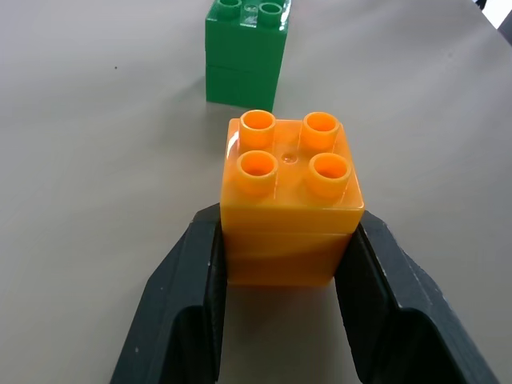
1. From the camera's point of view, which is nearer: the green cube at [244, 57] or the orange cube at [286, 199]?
orange cube
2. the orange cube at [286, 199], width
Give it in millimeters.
32
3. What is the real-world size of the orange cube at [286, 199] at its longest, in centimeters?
4.6
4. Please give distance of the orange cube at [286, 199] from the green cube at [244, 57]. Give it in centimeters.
8.3
